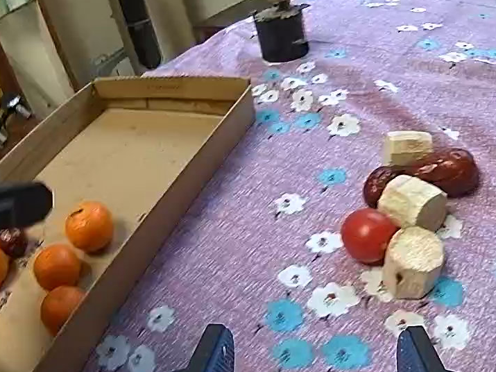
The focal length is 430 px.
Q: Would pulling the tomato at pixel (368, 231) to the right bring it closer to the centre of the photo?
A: no
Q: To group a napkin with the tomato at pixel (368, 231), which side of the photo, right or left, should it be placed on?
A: right
